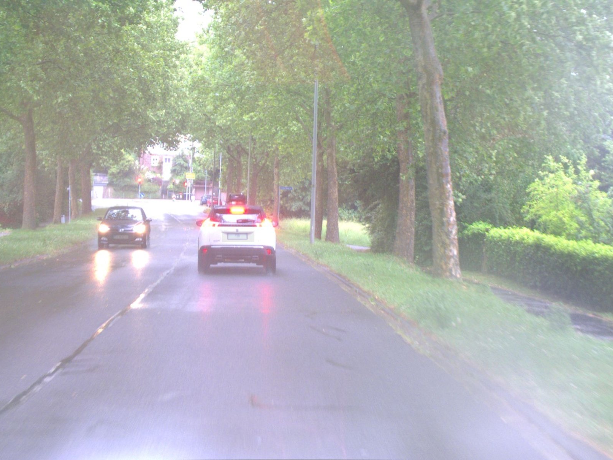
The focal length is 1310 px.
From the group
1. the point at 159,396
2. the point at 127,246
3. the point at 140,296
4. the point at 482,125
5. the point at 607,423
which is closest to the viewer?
the point at 607,423

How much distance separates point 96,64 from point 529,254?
17.5m

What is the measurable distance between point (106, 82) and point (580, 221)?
19189mm

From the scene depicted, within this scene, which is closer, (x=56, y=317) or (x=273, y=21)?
(x=56, y=317)

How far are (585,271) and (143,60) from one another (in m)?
18.1

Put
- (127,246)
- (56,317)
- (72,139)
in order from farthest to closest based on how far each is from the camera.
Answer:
(72,139)
(127,246)
(56,317)

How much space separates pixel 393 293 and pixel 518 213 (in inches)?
1657

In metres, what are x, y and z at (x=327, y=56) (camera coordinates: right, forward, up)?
(0.75, 46.14, 6.04)

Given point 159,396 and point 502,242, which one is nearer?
point 159,396

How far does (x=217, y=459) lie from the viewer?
7.83 m

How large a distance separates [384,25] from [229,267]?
6620 millimetres

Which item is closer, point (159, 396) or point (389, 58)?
point (159, 396)

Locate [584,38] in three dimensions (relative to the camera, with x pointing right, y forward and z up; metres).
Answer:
(5.65, 26.72, 3.86)

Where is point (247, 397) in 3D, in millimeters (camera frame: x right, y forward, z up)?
(-463, 10338, -1311)

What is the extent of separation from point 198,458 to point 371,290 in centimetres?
1525

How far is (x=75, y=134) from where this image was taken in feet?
225

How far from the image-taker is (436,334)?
15.2m

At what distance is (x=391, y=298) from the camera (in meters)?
20.7

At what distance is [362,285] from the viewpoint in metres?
24.4

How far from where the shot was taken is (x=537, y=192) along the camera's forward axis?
59.4m

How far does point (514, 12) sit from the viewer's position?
2622 centimetres

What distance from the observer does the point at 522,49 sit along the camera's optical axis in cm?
2908

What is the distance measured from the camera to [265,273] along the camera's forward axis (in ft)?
89.8
